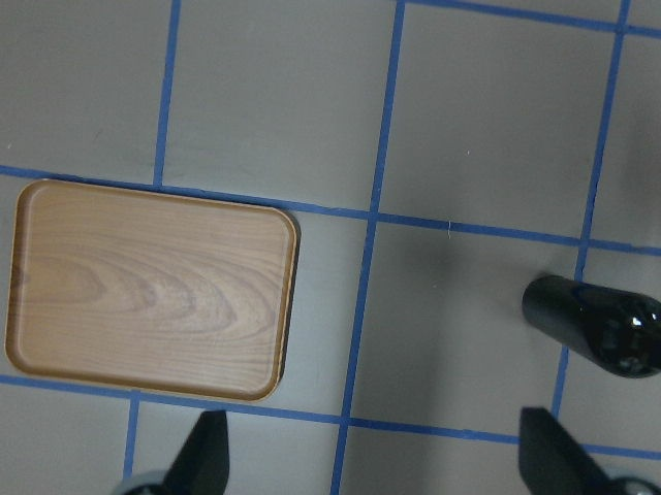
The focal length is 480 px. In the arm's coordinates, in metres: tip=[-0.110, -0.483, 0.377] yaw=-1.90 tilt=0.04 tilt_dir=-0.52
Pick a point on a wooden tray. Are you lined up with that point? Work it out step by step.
Wooden tray: pixel (140, 289)
Where the gripper would land: (341, 278)
Offset right in the image ≈ -0.227 m
Offset up in the image ≈ -0.010 m
Image right, in the arm's axes = (cos(yaw), sin(yaw)) = (cos(-1.90), sin(-1.90)) = (-0.323, -0.946)
Image up, in the arm's axes = (-sin(yaw), cos(yaw)) = (0.946, -0.323)
Move = offset right · image right + offset up · image up = -0.227 · (-0.323, -0.946) + (-0.010) · (0.946, -0.323) = (0.064, 0.218) m
New position = tip + move = (-0.110, -0.483) + (0.064, 0.218) = (-0.046, -0.265) m
Distance to move = √(0.064² + 0.218²) = 0.227 m
Lined up (within 0.02 m)? 0.227 ≥ 0.02, so no
